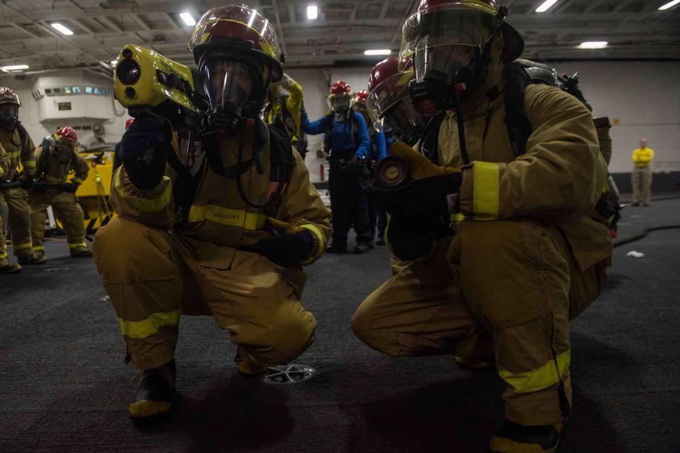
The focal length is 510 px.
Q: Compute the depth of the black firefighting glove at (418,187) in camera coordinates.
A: 4 ft
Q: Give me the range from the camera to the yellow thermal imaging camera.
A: 4 ft
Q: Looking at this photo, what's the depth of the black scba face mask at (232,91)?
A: 5 ft
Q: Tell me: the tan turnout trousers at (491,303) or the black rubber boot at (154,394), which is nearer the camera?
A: the tan turnout trousers
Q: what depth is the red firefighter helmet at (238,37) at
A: 5 ft
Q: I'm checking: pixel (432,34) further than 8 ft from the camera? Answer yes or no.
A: no
